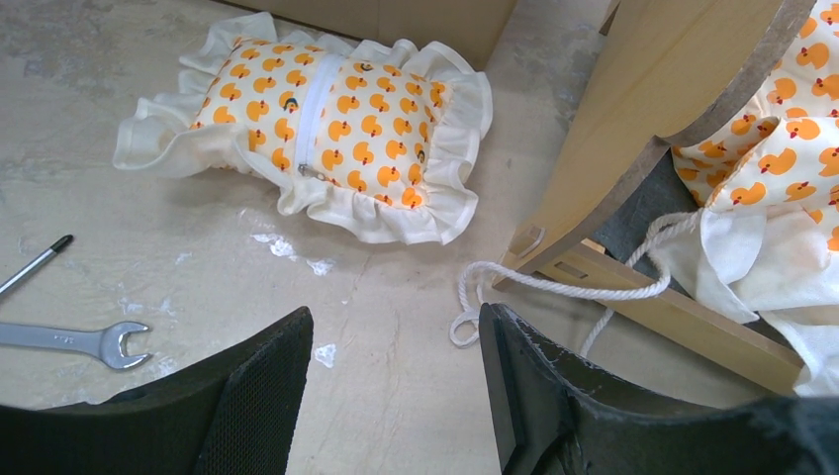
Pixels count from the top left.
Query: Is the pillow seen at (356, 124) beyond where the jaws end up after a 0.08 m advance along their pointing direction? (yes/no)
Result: Yes
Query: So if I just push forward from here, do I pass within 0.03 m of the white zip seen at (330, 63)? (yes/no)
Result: No
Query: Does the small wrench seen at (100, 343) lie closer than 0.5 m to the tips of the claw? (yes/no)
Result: Yes
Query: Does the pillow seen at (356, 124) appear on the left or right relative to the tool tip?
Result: Left
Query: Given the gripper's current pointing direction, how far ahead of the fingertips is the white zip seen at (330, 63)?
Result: Roughly 240 mm
